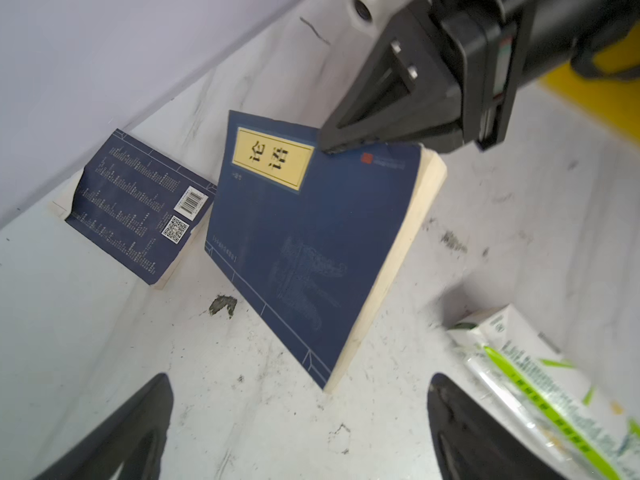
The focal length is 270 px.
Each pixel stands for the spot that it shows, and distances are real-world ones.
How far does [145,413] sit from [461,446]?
92 mm

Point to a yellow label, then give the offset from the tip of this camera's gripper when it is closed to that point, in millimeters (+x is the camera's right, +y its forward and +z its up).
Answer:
(273, 160), offset (-29, 108, 106)

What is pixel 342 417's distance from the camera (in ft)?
0.854

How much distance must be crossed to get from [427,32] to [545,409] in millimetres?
256

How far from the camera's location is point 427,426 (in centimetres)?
25.4

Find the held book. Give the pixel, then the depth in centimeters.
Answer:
(312, 249), 16.9 centimeters

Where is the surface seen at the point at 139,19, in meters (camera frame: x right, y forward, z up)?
(-0.224, 0.317, 0.255)

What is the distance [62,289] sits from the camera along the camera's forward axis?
31.3cm

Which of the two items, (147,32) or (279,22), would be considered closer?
(147,32)

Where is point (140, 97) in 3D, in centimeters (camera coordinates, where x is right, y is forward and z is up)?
(-26.6, 38.1, 19.7)

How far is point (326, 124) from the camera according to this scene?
0.565 ft

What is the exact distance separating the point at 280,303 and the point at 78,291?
297mm

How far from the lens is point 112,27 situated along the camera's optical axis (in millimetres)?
303

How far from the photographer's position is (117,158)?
1.126 ft

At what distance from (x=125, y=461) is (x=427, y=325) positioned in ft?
0.854

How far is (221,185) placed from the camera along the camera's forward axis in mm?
240

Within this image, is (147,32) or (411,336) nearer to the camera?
(411,336)

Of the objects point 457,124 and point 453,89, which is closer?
point 453,89

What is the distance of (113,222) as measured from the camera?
31.9cm
